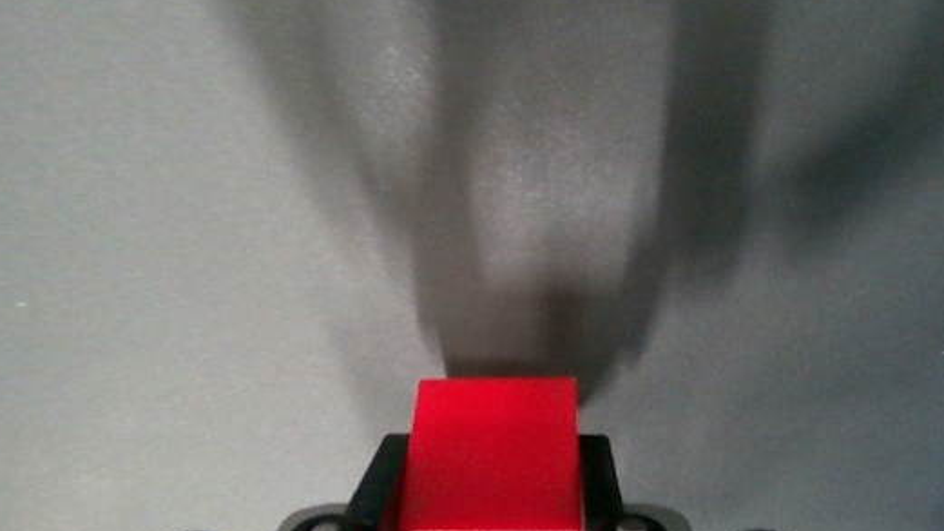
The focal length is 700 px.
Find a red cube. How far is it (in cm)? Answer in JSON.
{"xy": [491, 475], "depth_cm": 13.7}
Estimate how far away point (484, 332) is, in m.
0.165
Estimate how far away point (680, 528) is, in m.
0.124
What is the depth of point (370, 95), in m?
0.126
